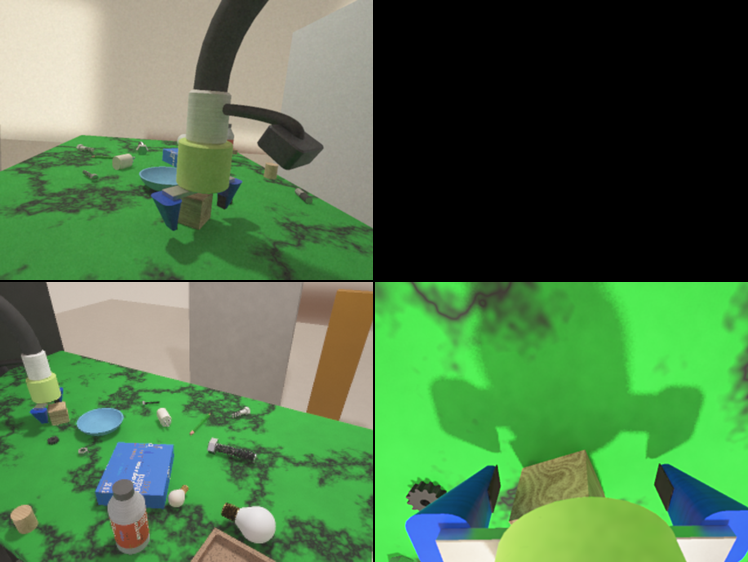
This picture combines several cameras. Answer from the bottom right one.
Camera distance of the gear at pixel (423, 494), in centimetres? 16.6
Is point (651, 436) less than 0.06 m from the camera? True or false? false
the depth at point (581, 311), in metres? 0.113
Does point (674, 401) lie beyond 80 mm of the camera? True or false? true
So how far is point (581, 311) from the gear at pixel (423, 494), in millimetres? 151
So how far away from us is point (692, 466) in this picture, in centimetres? 15.6
